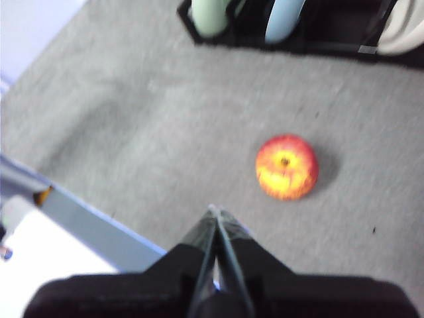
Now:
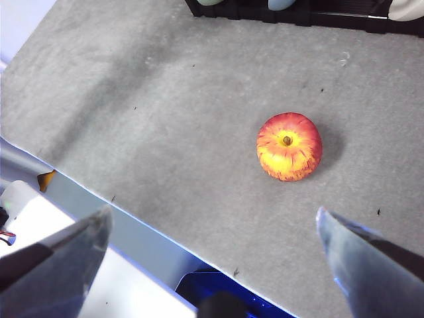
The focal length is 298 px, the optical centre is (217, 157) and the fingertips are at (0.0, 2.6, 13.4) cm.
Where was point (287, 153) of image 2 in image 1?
[284, 173]
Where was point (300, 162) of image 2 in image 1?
[297, 182]
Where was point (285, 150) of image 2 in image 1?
[283, 171]
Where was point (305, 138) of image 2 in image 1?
[302, 159]
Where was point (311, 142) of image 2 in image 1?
[307, 163]
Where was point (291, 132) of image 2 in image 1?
[289, 154]
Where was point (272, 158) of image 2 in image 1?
[270, 178]
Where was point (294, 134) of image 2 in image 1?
[291, 155]
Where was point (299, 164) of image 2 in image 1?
[297, 184]
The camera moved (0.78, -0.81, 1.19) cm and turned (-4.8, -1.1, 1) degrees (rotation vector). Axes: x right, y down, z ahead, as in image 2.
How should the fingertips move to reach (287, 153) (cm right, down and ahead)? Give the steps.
Match in image 1: (284, 173)
Lens distortion: small
Without the rotation = (284, 173) rotated by (4.8, 1.1, -1) degrees = (290, 147)
Parallax in y = 147 − 153 = -6 px, too small to triangulate
Depth ≈ 30.0 cm
Right of the camera = (x − centre x) × depth ÷ focal length = (287 − 217) × 30.0 ÷ 298 = 7.0 cm
Down from the camera = (y − centre y) × depth ÷ focal length = (153 − 157) × 30.0 ÷ 298 = -0.4 cm
Offset = (right, down, depth) − fingertips = (7.0, -0.4, 30.0) − (0.0, 2.6, 13.4) = (7.0, -3.0, 16.6) cm
Would the fingertips close on that exact spot? no
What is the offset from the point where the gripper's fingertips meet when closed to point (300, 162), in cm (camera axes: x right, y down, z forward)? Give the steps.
Match in image 1: (297, 182)
Lens distortion: small
Without the rotation = (297, 182) rotated by (4.8, 1.1, -1) degrees = (303, 156)
Parallax in y = 156 − 162 = -6 px, too small to triangulate
Depth ≈ 29.6 cm
Right of the camera = (x − centre x) × depth ÷ focal length = (300 − 217) × 29.6 ÷ 298 = 8.2 cm
Down from the camera = (y − centre y) × depth ÷ focal length = (162 − 157) × 29.6 ÷ 298 = 0.5 cm
Offset = (right, down, depth) − fingertips = (8.2, 0.5, 29.6) − (0.0, 2.6, 13.4) = (8.2, -2.1, 16.2) cm
Would the fingertips close on that exact spot? no
